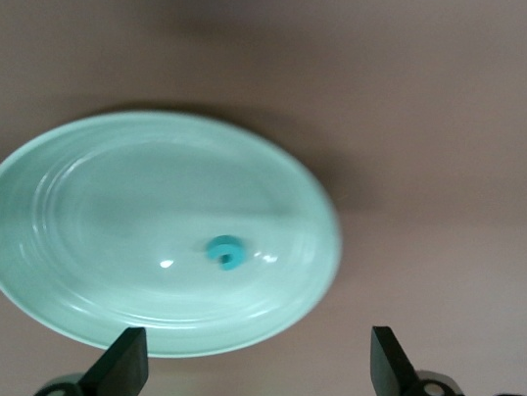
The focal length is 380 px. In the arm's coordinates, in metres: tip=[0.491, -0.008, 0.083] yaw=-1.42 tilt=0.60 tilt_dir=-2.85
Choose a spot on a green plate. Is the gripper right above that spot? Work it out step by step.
Green plate: at (175, 225)
Going straight down, the gripper lands at: (252, 210)
Offset right in the picture ≈ -0.048 m
Offset up in the picture ≈ -0.007 m
Picture right, in the arm's axes = (cos(yaw), sin(yaw)) = (cos(-1.42), sin(-1.42)) = (0.150, -0.989)
Picture up, in the arm's axes = (-sin(yaw), cos(yaw)) = (0.989, 0.150)
Move = offset right * picture right + offset up * picture up = -0.048 * (0.150, -0.989) + (-0.007) * (0.989, 0.150) = (-0.014, 0.046) m
Goal = tip + move = (0.491, -0.008) + (-0.014, 0.046) = (0.477, 0.038) m
Length of the move = sqrt((-0.014)^2 + 0.046^2) = 0.048 m
Lined up (within 0.02 m)? 0.048 >= 0.02, so no
